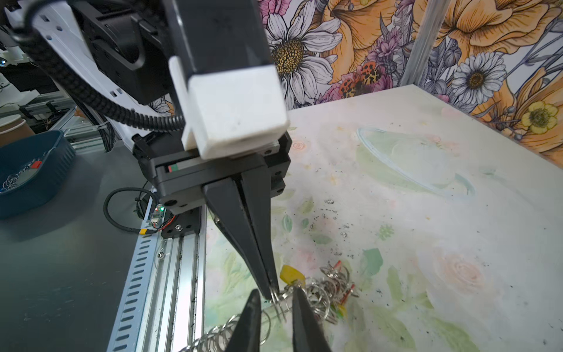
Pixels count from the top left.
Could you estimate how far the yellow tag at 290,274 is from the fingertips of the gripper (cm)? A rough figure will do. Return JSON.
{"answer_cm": 22}
